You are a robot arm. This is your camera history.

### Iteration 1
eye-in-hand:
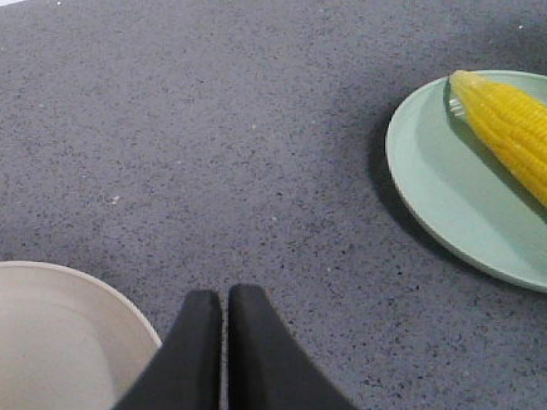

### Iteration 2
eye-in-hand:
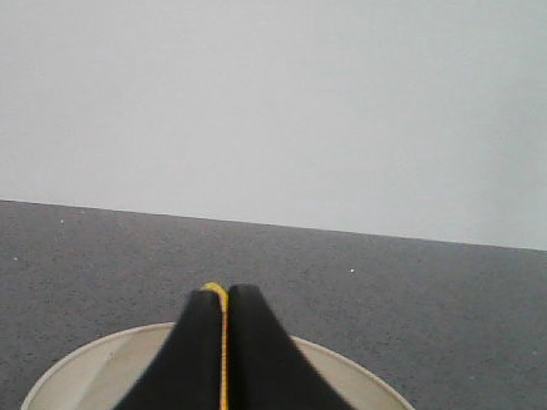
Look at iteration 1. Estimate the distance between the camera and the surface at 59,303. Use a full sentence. The surface at 59,303 lies at roughly 34 cm from the camera.
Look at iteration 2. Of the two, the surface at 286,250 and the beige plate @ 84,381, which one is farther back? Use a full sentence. Checking the surface at 286,250 against the beige plate @ 84,381, the farther from the camera turns out to be the surface at 286,250.
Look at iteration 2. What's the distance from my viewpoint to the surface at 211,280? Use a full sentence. Looking through the camera, the surface at 211,280 is about 52 cm away.
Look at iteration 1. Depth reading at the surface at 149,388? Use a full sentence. The depth of the surface at 149,388 is 8 cm.
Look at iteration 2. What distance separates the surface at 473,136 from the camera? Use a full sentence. The surface at 473,136 lies at roughly 69 cm from the camera.
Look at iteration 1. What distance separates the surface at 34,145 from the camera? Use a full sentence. The range from the camera to the surface at 34,145 is 43 cm.
